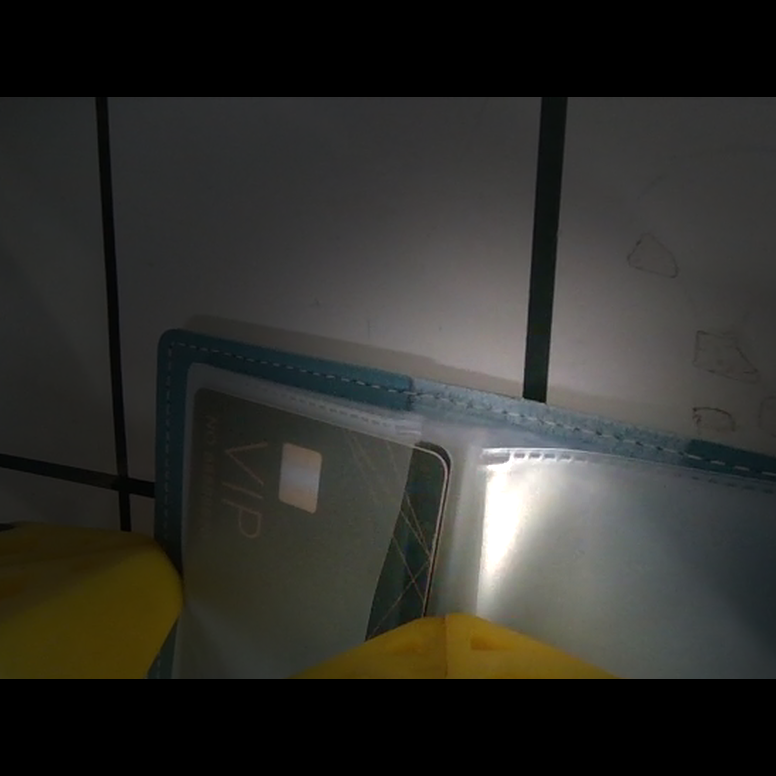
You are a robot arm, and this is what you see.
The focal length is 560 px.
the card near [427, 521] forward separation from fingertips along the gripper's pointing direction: 8 mm
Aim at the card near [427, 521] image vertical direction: Up
